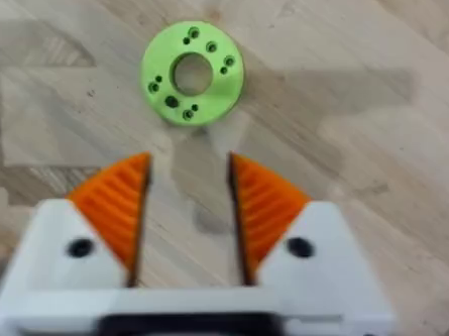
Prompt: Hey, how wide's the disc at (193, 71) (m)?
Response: 0.087

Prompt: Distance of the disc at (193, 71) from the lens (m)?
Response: 0.332

